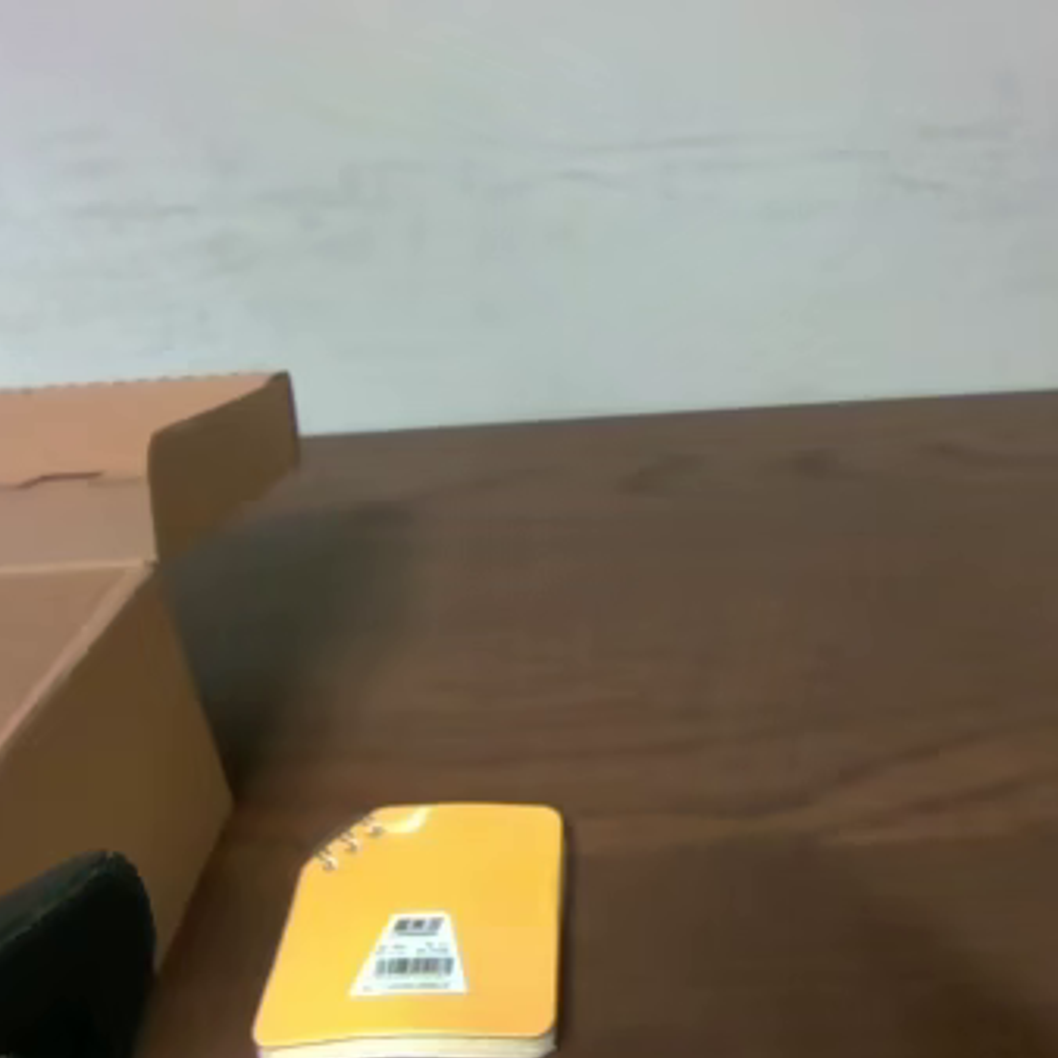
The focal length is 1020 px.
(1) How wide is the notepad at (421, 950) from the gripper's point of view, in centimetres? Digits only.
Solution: 7.9
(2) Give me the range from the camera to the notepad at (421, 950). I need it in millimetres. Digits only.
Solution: 281
